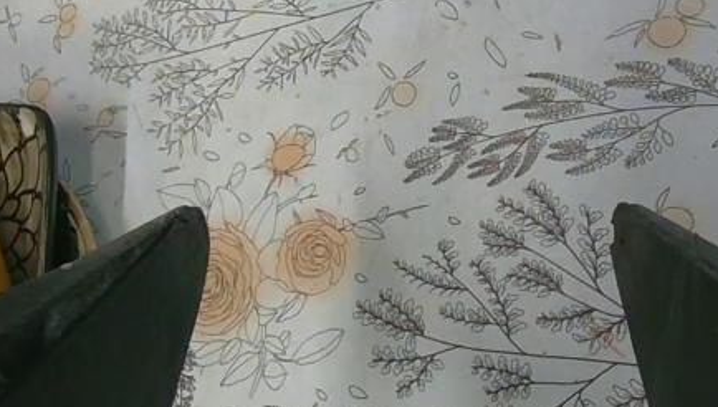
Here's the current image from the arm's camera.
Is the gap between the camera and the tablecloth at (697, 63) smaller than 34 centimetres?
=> yes
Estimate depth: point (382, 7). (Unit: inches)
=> around 10.2 inches
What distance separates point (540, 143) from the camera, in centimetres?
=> around 22.8 centimetres
